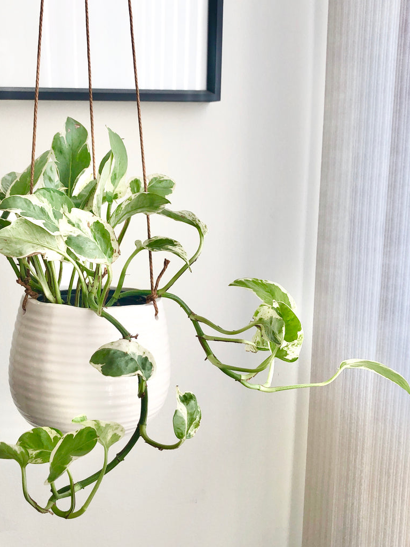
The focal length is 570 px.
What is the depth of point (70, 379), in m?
0.58
